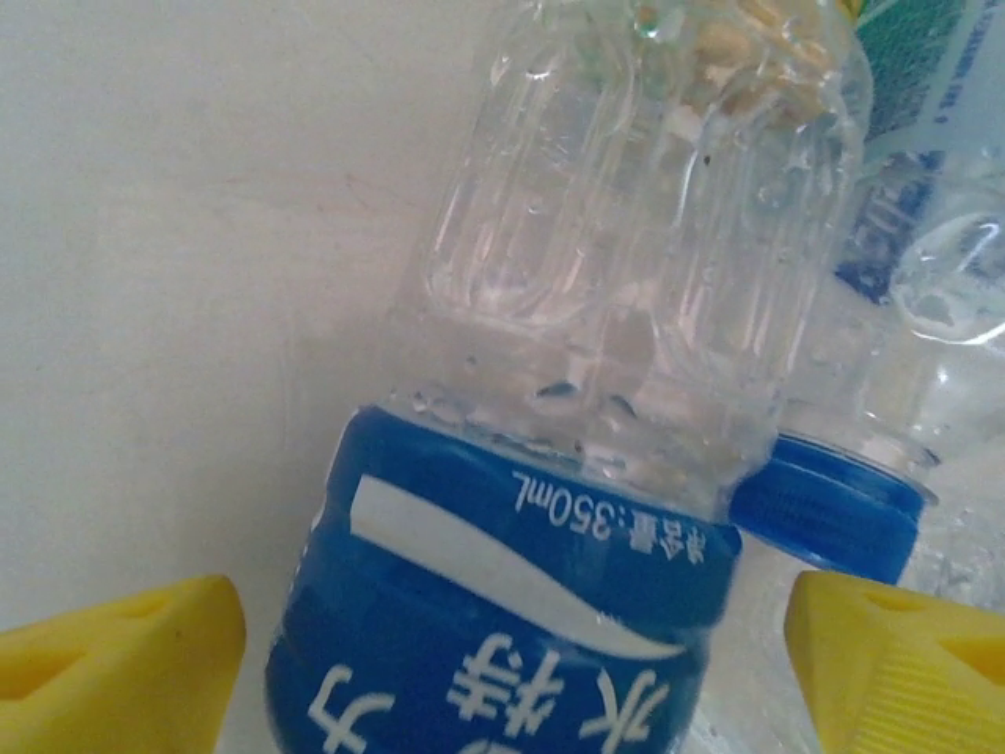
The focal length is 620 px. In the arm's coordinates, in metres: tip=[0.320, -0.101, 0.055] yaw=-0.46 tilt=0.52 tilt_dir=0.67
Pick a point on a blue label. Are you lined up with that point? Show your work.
Blue label: at (493, 603)
Where the gripper would land: (513, 605)
Error right in the image ≈ -0.009 m
Error up in the image ≈ 0.009 m
Image right, in the arm's axes = (cos(yaw), sin(yaw)) = (cos(-0.46), sin(-0.46)) = (0.896, -0.444)
Image up, in the arm's axes = (-sin(yaw), cos(yaw)) = (0.444, 0.896)
Move = error right × image right + error up × image up = -0.009 × (0.896, -0.444) + 0.009 × (0.444, 0.896) = (-0.004, 0.012) m
New position = tip + move = (0.320, -0.101) + (-0.004, 0.012) = (0.316, -0.089) m
Distance to move = √((-0.004)² + 0.012²) = 0.013 m
Lined up (within 0.02 m)? 0.013 < 0.02, so yes
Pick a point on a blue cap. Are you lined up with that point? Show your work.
Blue cap: at (818, 503)
Where the gripper would land: (513, 605)
Error right in the image ≈ 0.052 m
Error up in the image ≈ 0.012 m
Image right, in the arm's axes = (cos(yaw), sin(yaw)) = (cos(-0.46), sin(-0.46)) = (0.896, -0.444)
Image up, in the arm's axes = (-sin(yaw), cos(yaw)) = (0.444, 0.896)
Move = error right × image right + error up × image up = 0.052 × (0.896, -0.444) + 0.012 × (0.444, 0.896) = (0.052, -0.012) m
New position = tip + move = (0.320, -0.101) + (0.052, -0.012) = (0.372, -0.113) m
Distance to move = √(0.052² + (-0.012)²) = 0.053 m
Lined up (within 0.02 m)? 0.053 ≥ 0.02, so no
